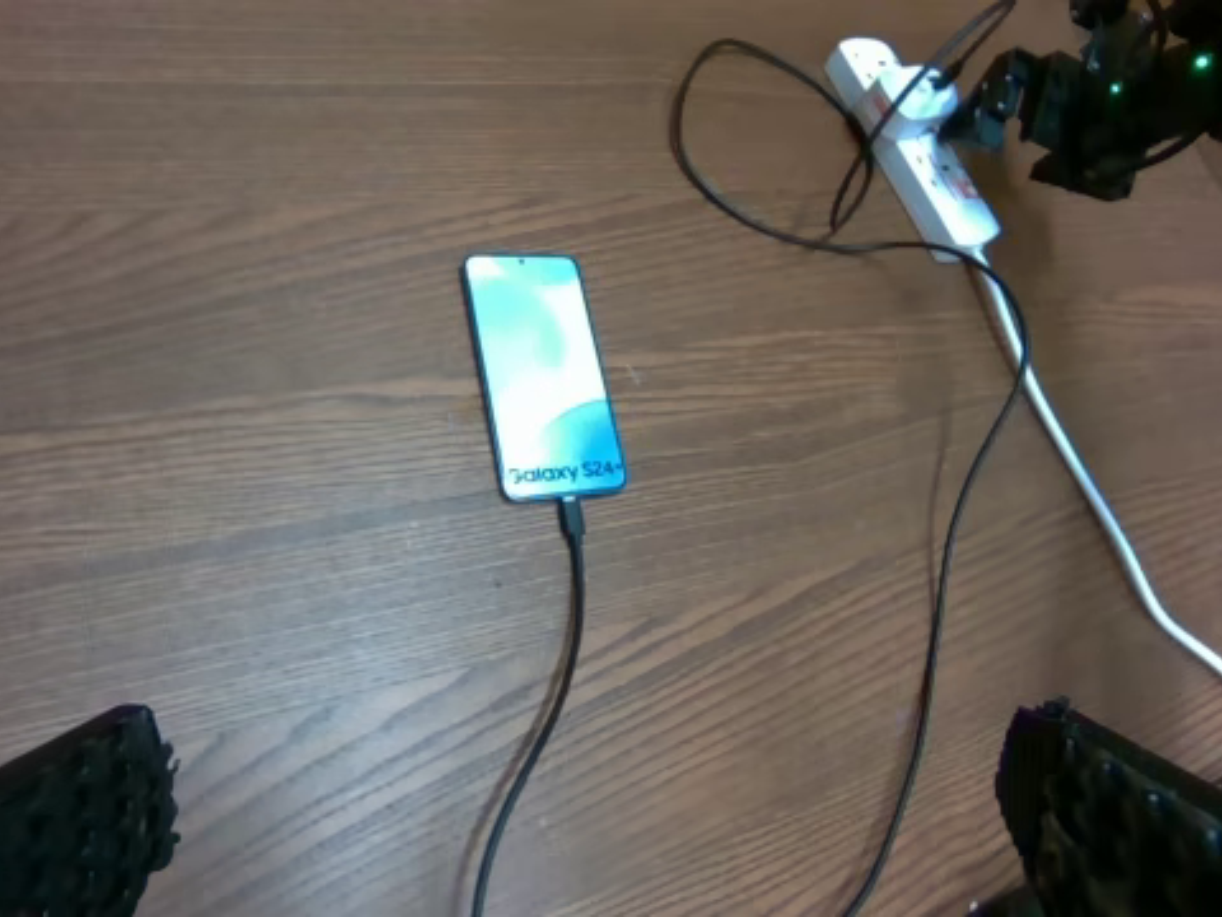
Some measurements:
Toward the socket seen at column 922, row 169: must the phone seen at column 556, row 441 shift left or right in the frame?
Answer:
right
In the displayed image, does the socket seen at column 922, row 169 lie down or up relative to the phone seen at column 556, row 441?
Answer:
up
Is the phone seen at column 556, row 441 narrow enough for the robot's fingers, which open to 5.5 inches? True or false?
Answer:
true
